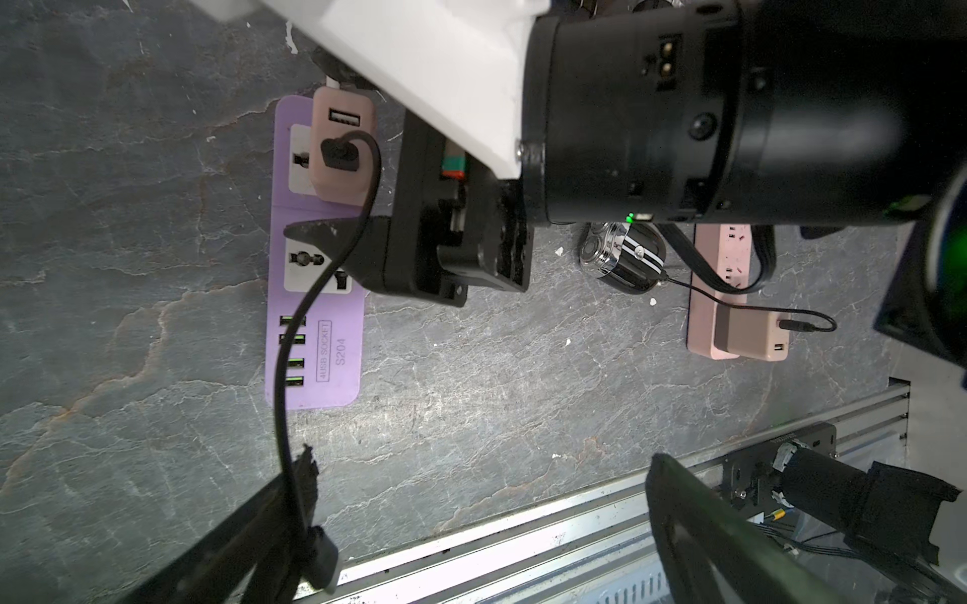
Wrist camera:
**Question:** Lateral shift needed to align the end effector with the pink power strip seen at (723, 242)?
**Answer:** Right: 22.1 cm

**Question:** how far do I still have to push forward to be even with the pink power strip seen at (723, 242)
**Answer:** 23.0 cm

